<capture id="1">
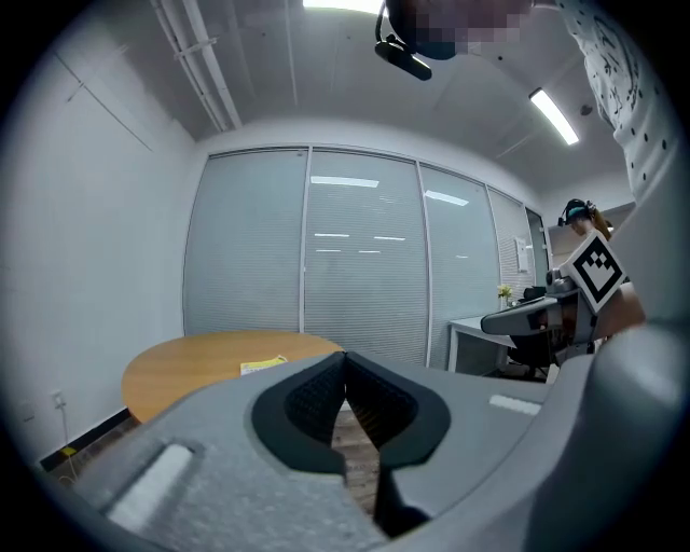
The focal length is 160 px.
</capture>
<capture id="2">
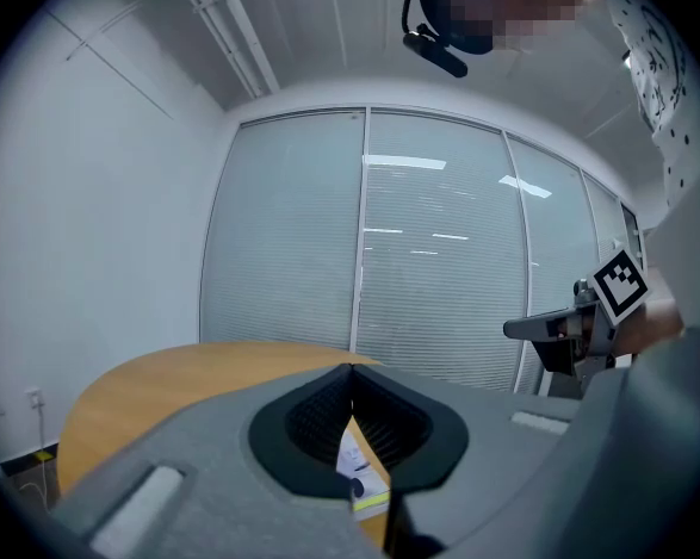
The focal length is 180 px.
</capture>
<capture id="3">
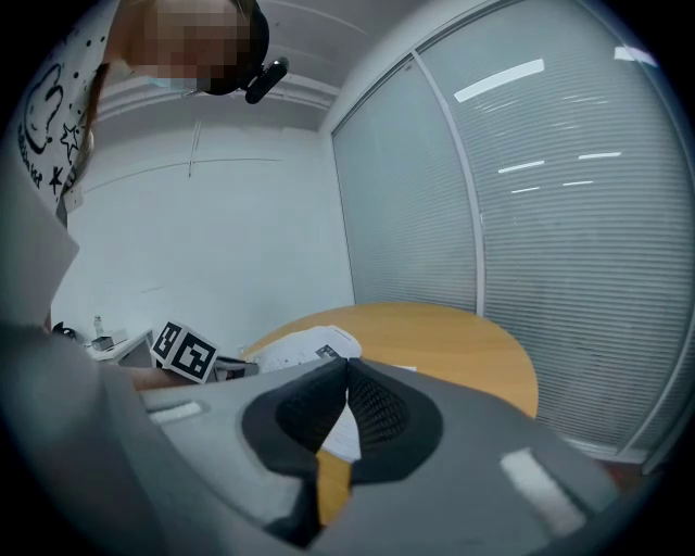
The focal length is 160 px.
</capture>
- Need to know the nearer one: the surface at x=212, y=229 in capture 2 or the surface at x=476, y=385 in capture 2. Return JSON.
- {"answer": "surface at x=476, y=385 in capture 2"}
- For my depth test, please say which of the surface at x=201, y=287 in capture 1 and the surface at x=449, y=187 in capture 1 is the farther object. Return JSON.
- {"answer": "surface at x=449, y=187 in capture 1"}
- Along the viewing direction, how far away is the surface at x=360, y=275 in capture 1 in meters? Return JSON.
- {"answer_m": 1.32}
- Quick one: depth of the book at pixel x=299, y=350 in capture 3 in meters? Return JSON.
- {"answer_m": 0.38}
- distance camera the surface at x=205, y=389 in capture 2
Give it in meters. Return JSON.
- {"answer_m": 0.38}
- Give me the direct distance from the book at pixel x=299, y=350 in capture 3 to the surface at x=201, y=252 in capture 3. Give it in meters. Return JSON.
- {"answer_m": 1.39}
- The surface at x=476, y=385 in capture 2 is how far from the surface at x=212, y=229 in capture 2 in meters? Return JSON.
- {"answer_m": 2.05}
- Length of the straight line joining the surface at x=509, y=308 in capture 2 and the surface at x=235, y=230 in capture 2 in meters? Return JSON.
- {"answer_m": 1.85}
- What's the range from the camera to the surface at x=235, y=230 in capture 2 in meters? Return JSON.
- {"answer_m": 1.07}
